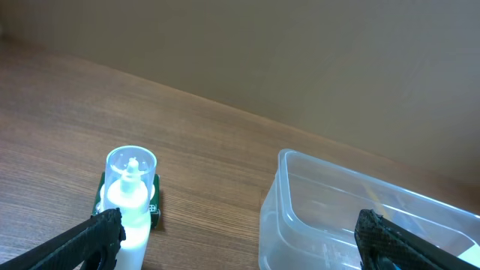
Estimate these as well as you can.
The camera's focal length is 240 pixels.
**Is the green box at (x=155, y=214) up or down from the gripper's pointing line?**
Down.

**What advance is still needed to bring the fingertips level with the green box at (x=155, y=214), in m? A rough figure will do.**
0.13 m.

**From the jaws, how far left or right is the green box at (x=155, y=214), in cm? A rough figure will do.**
Left: 9 cm.

